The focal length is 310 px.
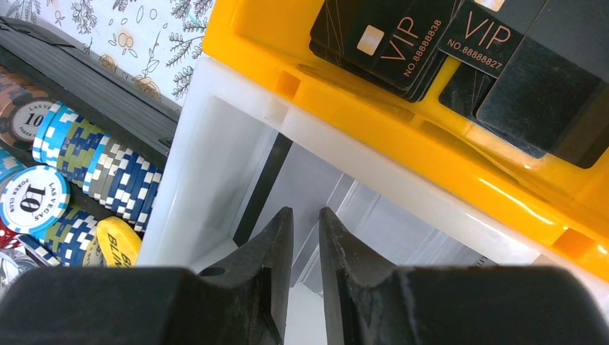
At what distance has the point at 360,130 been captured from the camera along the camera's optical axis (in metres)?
0.092

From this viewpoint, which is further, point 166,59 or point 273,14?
point 166,59

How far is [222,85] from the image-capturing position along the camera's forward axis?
10.5 cm

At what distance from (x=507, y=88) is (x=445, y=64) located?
2.9cm

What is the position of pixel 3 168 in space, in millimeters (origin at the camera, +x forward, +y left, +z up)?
(187, 180, 2)

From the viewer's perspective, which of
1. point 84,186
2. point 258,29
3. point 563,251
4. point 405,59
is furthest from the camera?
point 84,186

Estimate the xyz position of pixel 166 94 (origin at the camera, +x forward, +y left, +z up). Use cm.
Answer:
(21.1, 9.3, 5.2)

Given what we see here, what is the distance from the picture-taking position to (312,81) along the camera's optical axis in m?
0.094

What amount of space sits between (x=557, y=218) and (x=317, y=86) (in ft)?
0.242

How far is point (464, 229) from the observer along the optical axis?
0.288 feet

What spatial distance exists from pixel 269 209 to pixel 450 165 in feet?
0.433

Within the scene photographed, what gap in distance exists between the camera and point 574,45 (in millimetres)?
125

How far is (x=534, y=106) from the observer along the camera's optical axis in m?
0.134

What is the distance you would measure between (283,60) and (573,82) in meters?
0.122

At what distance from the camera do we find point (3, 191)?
0.178 metres

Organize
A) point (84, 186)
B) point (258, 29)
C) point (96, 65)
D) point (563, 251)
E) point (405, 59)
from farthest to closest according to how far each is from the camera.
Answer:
point (96, 65) → point (84, 186) → point (405, 59) → point (258, 29) → point (563, 251)

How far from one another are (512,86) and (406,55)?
4.8 cm

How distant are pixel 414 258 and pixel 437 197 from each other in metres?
0.097

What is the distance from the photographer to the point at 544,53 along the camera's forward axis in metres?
0.128

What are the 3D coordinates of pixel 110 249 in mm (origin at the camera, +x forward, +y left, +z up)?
(174, 109, -43)

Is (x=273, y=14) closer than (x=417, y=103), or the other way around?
(x=273, y=14)

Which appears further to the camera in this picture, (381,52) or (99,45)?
(99,45)

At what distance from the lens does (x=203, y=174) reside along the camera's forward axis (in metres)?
0.134
